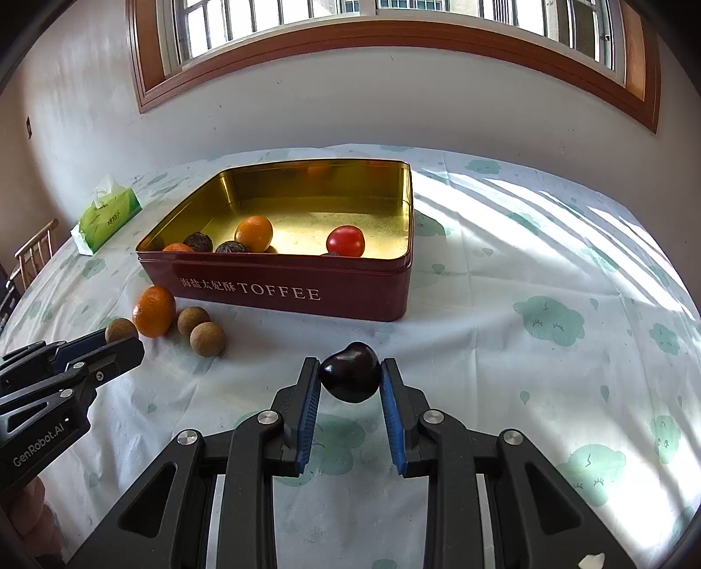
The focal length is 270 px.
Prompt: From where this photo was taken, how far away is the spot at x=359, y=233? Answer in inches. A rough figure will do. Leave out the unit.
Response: 8

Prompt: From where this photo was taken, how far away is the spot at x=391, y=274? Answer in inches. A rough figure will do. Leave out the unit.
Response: 6

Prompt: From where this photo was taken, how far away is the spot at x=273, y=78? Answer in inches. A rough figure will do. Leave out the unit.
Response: 19

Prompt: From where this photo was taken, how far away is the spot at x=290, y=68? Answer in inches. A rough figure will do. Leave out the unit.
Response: 18

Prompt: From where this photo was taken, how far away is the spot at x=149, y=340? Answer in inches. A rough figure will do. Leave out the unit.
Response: 7

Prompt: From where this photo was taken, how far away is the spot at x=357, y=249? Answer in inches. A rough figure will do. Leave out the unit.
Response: 8

